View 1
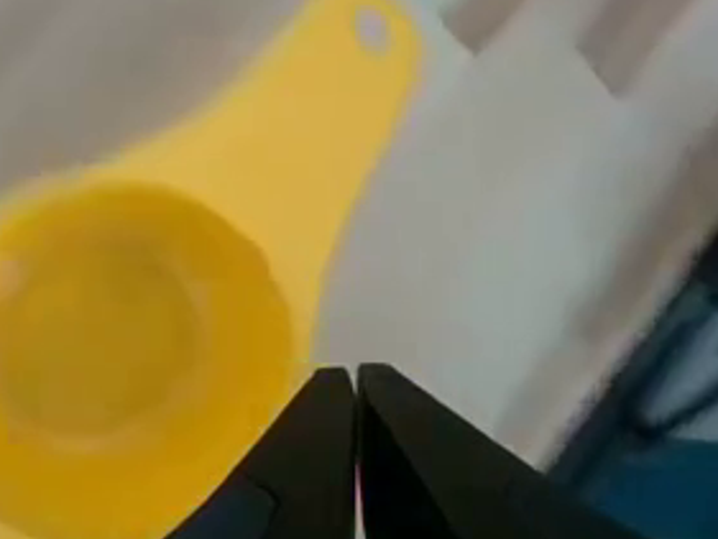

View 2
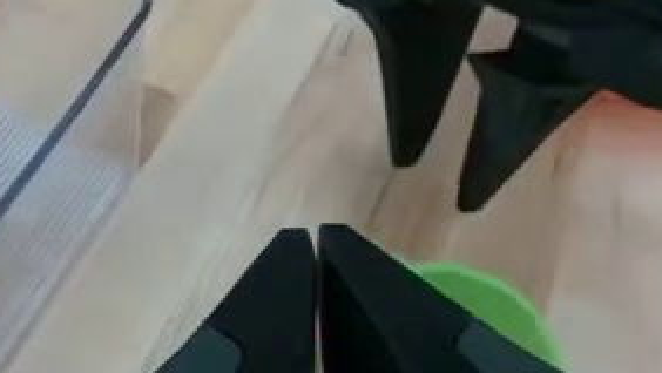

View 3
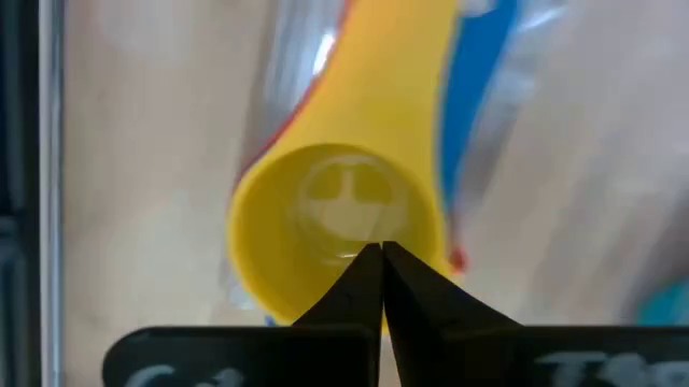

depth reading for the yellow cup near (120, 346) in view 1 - 20 cm
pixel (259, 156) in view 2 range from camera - 34 cm
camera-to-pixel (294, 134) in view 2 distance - 34 cm
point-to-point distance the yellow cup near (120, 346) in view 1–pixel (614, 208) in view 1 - 15 cm
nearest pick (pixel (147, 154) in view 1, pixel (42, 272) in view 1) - pixel (147, 154) in view 1
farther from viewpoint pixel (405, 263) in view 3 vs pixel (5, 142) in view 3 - pixel (5, 142) in view 3
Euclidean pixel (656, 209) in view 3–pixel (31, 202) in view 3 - 32 cm
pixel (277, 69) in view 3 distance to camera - 17 cm
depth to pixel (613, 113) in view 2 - 37 cm
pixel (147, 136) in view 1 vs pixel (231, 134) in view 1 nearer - pixel (231, 134) in view 1
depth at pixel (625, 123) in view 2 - 37 cm
